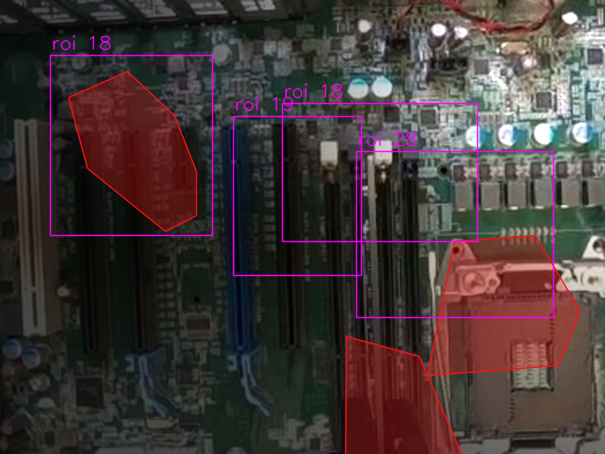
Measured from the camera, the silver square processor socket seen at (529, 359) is 25 cm away.
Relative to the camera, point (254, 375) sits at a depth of 26 cm.
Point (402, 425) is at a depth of 14 cm.
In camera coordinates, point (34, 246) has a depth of 25 cm.
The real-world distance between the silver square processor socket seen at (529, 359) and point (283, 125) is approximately 14 cm.
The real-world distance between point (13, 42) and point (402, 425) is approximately 23 cm.
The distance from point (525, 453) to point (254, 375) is 11 cm.
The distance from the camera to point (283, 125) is 25 cm.
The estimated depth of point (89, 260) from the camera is 26 cm.
